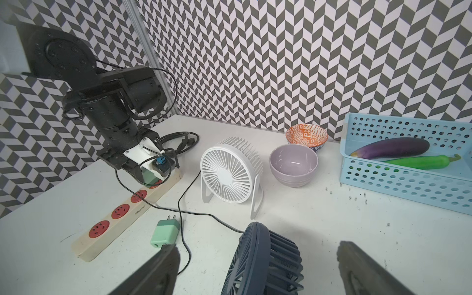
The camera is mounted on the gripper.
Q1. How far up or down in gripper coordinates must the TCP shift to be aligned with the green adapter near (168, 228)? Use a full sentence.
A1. The TCP, moving up or down in the tool frame to center on the green adapter near (168, 228), needs to go 18.9 centimetres down.

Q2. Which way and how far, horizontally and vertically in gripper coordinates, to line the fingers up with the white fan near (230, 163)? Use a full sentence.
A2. The alignment correction needed for the white fan near (230, 163) in gripper coordinates is 3.3 centimetres left and 6.7 centimetres down.

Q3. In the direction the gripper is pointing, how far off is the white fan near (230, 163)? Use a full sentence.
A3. In the gripper's forward direction, the gap from the tips to the white fan near (230, 163) measures 21.0 centimetres.

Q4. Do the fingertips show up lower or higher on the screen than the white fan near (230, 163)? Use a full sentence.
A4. In the image, the fingertips appear lower than the white fan near (230, 163).

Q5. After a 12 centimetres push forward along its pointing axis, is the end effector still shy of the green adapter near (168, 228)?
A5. yes

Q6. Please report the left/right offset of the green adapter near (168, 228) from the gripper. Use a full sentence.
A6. Centering the tool tip on the green adapter near (168, 228) calls for a sideways translation of 16.3 centimetres left.

